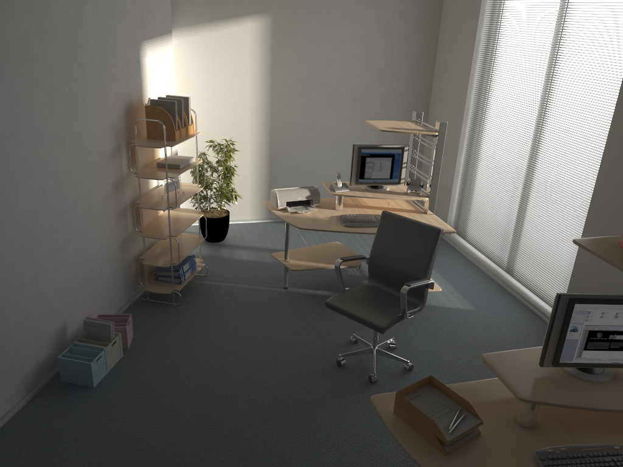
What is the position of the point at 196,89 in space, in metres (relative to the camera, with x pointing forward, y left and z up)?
(5.75, 1.22, 1.54)

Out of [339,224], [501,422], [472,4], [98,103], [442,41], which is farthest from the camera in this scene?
[442,41]

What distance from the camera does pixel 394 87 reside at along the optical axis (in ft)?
20.7

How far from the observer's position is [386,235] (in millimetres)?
3932

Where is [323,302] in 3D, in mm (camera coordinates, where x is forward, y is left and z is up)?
(4780, -110, -612)

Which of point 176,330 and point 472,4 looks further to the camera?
point 472,4

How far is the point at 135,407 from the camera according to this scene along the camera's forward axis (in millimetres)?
3424

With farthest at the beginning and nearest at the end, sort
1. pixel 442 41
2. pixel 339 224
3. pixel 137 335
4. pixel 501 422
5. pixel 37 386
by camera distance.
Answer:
pixel 442 41, pixel 339 224, pixel 137 335, pixel 37 386, pixel 501 422

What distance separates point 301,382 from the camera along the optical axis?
373 centimetres

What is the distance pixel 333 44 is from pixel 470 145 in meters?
1.86

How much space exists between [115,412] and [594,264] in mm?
3570

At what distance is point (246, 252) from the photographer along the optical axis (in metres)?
5.67

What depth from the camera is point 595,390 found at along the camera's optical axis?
7.86ft

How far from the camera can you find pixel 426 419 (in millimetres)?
2250

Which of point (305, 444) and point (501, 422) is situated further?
point (305, 444)

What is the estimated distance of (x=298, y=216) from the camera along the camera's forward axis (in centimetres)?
468

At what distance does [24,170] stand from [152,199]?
1321 mm

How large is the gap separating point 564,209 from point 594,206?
0.39m

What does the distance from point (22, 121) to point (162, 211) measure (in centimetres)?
183

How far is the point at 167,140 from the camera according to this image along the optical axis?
14.0 feet

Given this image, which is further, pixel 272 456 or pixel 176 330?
pixel 176 330

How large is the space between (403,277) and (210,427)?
1.63 meters

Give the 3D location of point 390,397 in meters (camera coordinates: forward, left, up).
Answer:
(2.52, -0.37, -0.77)
